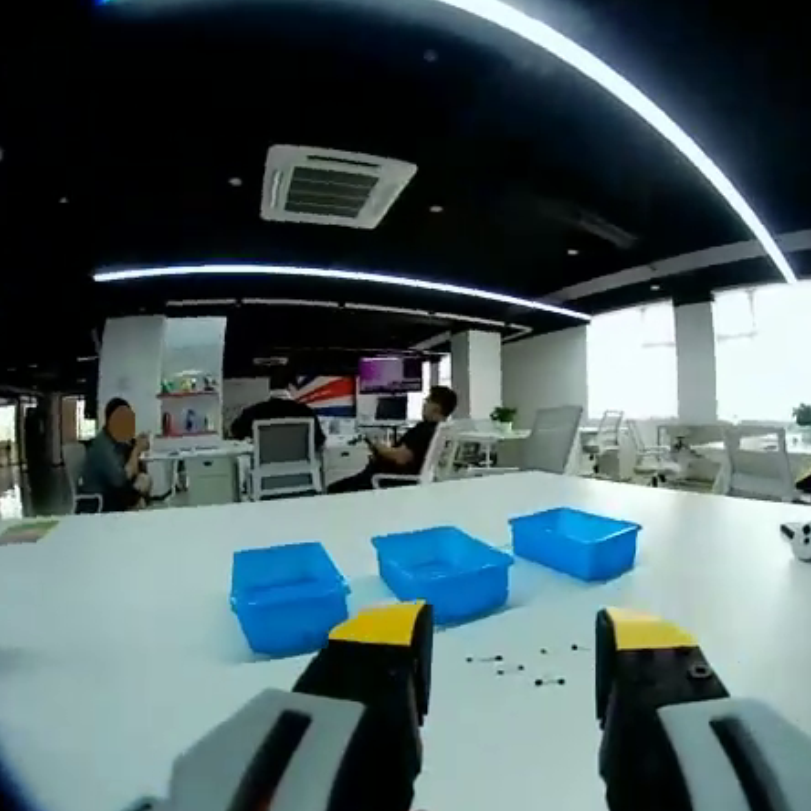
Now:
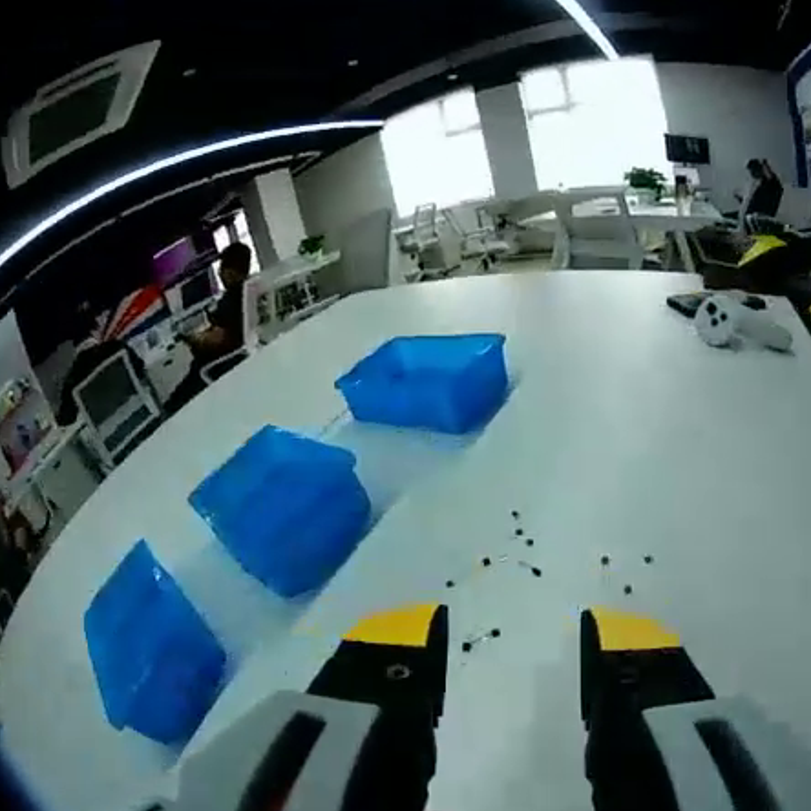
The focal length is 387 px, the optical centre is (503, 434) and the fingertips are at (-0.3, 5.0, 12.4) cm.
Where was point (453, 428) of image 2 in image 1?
[583, 576]
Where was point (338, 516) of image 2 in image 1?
[482, 594]
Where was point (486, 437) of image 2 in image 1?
[606, 588]
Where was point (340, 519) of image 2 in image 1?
[482, 597]
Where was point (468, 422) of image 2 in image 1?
[595, 576]
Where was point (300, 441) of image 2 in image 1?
[473, 541]
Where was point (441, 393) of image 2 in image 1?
[582, 551]
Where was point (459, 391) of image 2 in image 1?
[596, 554]
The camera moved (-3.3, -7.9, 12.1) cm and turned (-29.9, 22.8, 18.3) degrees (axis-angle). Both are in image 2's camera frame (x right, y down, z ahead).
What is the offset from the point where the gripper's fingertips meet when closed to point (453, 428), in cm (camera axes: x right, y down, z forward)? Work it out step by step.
In image 1: (583, 576)
Lens distortion: too large to triangulate
Estimated depth ≈ 37.1 cm
Right of the camera = (x − centre x) × depth ÷ focal length = (453 − 503) × 37.1 ÷ 387 = -4.8 cm
Down from the camera = (y − centre y) × depth ÷ focal length = (428 − 434) × 37.1 ÷ 387 = -0.6 cm
Offset = (right, down, depth) − fingertips = (-4.8, -0.6, 37.1) − (-0.3, 5.0, 12.4) = (-4.5, -5.6, 24.7) cm
Between the fingers? no
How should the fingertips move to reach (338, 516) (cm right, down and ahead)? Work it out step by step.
In image 1: (482, 594)
Lens distortion: small
With the camera's turn undone = (482, 594) rotated by (29.9, -22.8, -18.3) degrees = (344, 413)
Parallax in y = 413 − 516 = -103 px
Pixels from centre = 413 − 434 = -21 px
Depth = (focal length × move down − pixels from centre × move ahead) ÷ parallax = (387 × (-7.9) − (-21) × 12.1) ÷ (-103) = (-3057.3 − (-254.1)) ÷ (-103) = -2803.2 ÷ (-103) = 27.2 cm
Right of the camera ≈ -12.6 cm
Down from the camera ≈ 6.3 cm
Offset = (right, down, depth) − fingertips = (-12.6, 6.3, 27.2) − (-0.3, 5.0, 12.4) = (-12.3, 1.3, 14.8) cm
Between the fingers? no
